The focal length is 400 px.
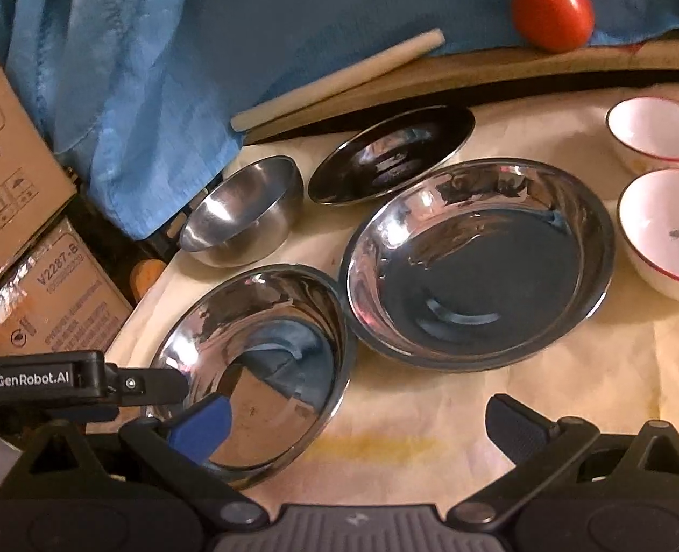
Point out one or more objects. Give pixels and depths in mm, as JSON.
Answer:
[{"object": "red tomato", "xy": [553, 11], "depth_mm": 236}, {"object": "pale rod", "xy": [338, 80], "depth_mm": 373}, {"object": "steel bowl", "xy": [241, 212], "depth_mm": 401}, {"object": "dark shiny plate", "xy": [391, 153], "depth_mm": 372}]

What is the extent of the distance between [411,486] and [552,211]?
188 millimetres

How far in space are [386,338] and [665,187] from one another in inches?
8.45

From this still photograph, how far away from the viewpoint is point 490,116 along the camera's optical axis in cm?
34.0

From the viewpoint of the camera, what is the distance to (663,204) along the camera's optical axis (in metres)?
0.201

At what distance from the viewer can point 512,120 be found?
0.324 meters

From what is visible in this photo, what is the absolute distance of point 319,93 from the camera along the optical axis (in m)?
0.387

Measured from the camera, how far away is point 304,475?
21.5 centimetres

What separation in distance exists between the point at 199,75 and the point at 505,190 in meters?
0.337

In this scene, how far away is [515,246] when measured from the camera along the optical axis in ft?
0.775

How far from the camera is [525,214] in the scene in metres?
0.246

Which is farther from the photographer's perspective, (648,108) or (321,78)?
(321,78)

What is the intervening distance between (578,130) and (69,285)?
493mm

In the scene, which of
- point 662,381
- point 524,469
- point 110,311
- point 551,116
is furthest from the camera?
point 110,311

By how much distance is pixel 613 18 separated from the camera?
0.243m

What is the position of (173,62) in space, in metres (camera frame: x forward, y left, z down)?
(0.351, 0.175, -0.226)

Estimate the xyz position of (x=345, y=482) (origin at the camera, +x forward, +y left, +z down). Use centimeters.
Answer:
(20.3, -0.3, 11.5)

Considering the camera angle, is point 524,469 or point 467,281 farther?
point 467,281
